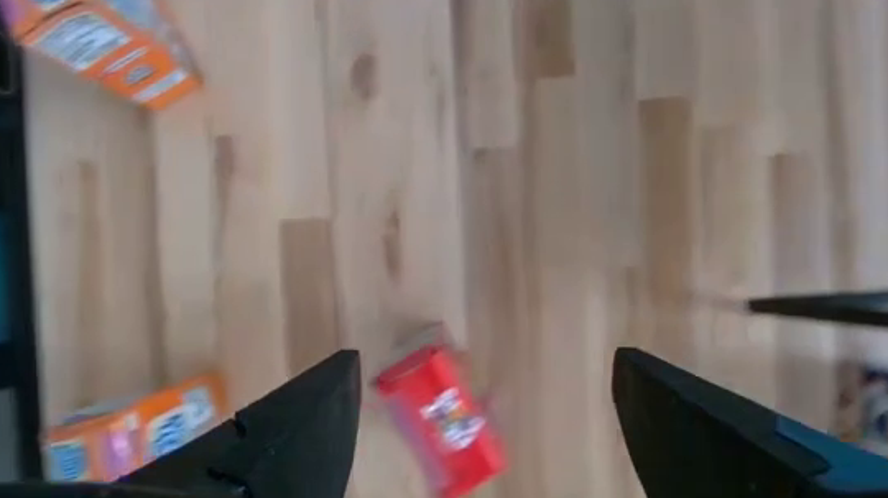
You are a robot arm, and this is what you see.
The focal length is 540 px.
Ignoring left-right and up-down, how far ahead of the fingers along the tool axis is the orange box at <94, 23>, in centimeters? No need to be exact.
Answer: roughly 22 centimeters
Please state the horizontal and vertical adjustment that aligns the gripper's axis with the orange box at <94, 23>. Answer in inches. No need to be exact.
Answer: 8 inches to the left, 3 inches up
